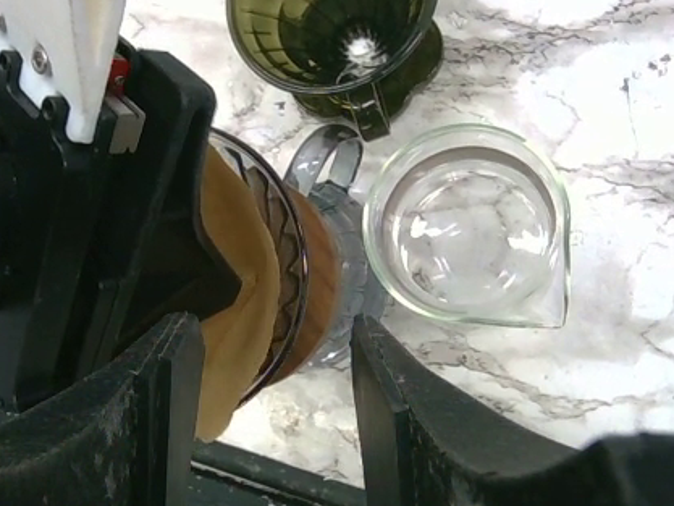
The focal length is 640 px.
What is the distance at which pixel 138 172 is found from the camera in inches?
5.55

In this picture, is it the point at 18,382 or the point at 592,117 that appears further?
the point at 592,117

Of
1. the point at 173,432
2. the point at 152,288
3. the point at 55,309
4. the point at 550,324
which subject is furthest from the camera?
the point at 550,324

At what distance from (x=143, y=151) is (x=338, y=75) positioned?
246 mm

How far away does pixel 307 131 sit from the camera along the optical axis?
38.7 cm

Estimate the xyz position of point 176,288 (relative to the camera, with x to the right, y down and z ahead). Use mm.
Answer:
(-46, 10, 181)

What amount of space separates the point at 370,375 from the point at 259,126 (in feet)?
0.993

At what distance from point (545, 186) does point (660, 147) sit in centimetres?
13.1

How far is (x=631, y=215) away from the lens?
341 millimetres

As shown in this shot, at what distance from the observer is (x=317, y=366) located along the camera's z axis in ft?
1.230

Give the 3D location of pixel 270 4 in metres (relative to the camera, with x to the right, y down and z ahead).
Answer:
(-0.036, -0.133, 0.336)

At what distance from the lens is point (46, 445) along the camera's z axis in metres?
0.074

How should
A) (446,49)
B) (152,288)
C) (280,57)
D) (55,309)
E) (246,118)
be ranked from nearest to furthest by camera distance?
(55,309) → (152,288) → (280,57) → (446,49) → (246,118)

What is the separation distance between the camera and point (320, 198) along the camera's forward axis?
1.106ft

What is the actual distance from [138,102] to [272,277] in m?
0.080

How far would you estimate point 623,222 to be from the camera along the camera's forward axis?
1.122 ft

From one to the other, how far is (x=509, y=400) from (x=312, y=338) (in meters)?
0.139

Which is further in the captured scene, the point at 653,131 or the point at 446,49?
the point at 446,49

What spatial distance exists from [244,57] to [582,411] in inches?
9.92

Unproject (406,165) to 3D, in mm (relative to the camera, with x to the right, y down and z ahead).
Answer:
(27, -34, 248)

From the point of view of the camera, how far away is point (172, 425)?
11.8 cm

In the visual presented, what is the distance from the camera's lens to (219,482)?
385 mm

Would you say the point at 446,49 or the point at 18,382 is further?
the point at 446,49
